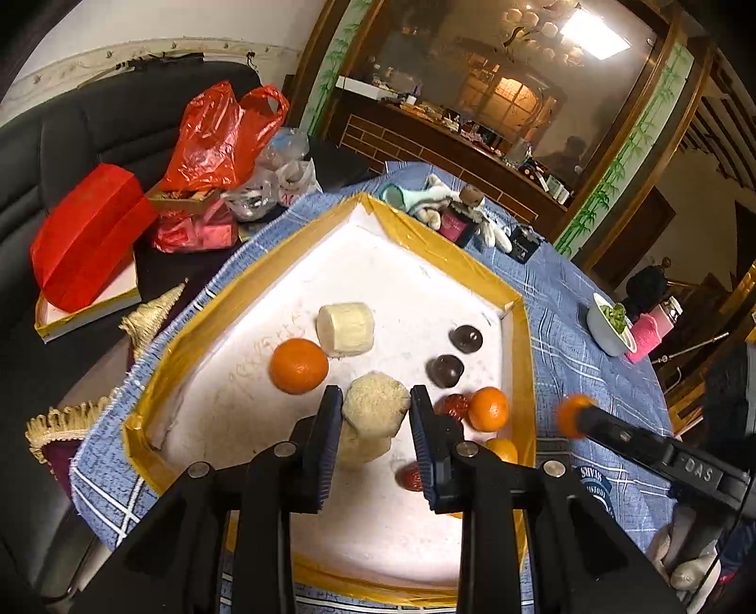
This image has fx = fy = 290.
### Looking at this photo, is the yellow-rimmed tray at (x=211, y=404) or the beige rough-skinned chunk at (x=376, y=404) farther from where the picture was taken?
The more distant is the yellow-rimmed tray.

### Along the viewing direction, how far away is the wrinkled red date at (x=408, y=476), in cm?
Its depth is about 16.6 cm.

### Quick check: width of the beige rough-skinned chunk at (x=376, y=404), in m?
The beige rough-skinned chunk at (x=376, y=404): about 0.026 m.

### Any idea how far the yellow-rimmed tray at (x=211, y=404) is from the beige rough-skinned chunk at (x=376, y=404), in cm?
Roughly 10.3 cm.

